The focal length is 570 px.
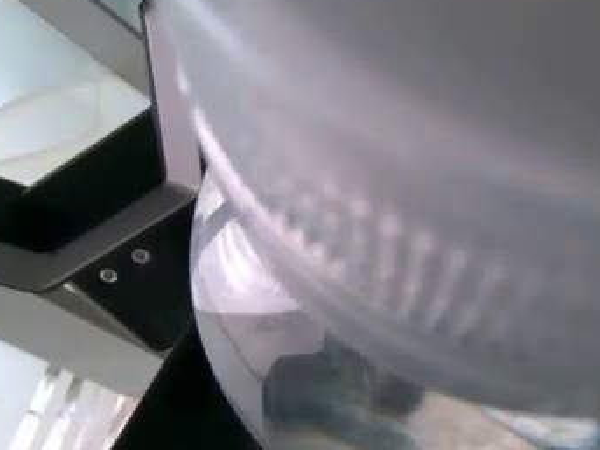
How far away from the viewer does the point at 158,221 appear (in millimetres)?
181

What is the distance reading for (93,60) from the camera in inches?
35.83

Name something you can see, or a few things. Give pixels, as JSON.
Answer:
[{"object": "clear bottle", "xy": [511, 154]}]

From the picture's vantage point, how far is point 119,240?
0.601 ft

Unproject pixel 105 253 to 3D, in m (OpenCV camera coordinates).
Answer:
(-0.059, 0.009, 0.184)

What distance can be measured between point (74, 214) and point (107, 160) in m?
0.021

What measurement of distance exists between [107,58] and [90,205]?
2.613 ft

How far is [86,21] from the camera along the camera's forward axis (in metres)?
0.882

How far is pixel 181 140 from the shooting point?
0.177 metres

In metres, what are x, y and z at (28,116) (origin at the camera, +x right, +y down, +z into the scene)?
(-0.362, -0.145, 0.827)

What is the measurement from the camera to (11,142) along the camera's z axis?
801 millimetres

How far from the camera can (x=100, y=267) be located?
0.612 ft

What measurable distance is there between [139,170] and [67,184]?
25mm

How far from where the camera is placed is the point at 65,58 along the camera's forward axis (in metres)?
0.886
